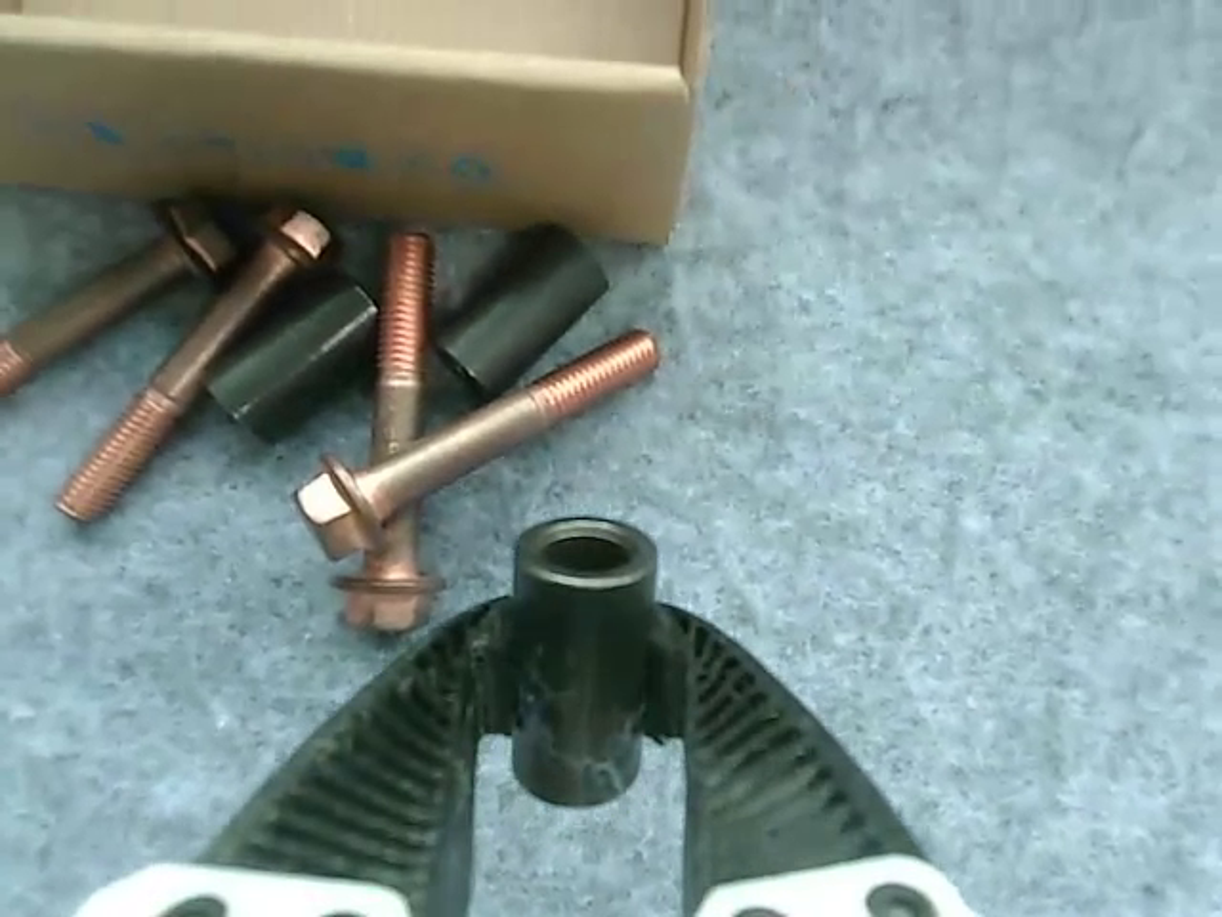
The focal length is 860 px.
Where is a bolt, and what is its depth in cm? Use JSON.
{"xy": [294, 247], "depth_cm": 17.0}
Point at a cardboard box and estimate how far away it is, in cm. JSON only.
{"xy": [493, 113], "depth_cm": 15.2}
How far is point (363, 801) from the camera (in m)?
0.086
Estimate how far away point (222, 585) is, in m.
0.169
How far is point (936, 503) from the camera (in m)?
0.173
